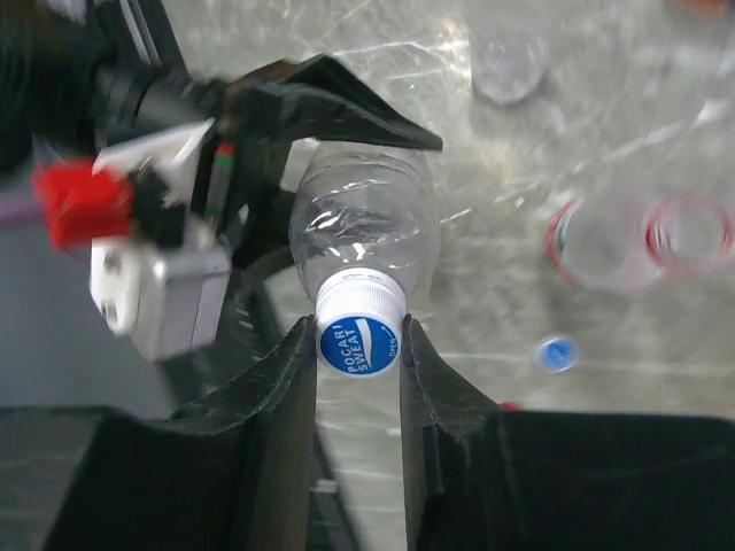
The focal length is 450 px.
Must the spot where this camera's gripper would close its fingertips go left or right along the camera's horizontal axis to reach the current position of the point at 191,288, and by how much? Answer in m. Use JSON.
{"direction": "left", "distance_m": 0.050}

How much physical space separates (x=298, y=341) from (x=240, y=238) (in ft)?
0.316

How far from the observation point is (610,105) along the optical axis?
377 mm

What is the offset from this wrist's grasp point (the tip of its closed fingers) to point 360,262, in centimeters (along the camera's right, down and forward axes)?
(-0.1, -2.2, 1.9)

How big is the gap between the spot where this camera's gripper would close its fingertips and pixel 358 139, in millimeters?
99

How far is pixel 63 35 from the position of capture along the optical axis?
175mm

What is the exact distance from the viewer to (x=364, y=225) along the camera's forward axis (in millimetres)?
177

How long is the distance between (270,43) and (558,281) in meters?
0.353

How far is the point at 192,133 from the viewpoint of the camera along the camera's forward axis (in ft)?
0.535

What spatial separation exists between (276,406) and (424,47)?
0.403m

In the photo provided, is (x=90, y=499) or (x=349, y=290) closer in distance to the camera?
(x=90, y=499)

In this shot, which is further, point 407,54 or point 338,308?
point 407,54

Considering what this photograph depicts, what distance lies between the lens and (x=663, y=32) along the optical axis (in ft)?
1.196

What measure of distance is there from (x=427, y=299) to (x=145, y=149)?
30.6 cm

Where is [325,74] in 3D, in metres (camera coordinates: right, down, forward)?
(-0.024, -0.093, 0.210)

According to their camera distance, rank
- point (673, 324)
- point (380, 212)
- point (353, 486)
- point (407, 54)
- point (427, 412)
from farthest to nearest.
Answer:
point (353, 486)
point (407, 54)
point (673, 324)
point (380, 212)
point (427, 412)

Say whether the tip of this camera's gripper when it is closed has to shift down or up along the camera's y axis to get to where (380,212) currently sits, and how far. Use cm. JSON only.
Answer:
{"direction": "up", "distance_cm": 4.2}

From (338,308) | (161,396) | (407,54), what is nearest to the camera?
(338,308)

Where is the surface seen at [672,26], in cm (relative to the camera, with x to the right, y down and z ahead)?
(24.1, -20.0, 36.3)

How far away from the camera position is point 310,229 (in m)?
0.184

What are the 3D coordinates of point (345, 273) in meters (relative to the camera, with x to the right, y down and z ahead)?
(-0.011, 0.000, 0.154)

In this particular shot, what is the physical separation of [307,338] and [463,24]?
0.376 m

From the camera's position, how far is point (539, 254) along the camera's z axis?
397 millimetres

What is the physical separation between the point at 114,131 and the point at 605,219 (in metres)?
0.237

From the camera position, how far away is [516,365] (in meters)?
0.407

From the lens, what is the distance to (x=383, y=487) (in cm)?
44.2

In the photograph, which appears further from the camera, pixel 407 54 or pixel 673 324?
pixel 407 54
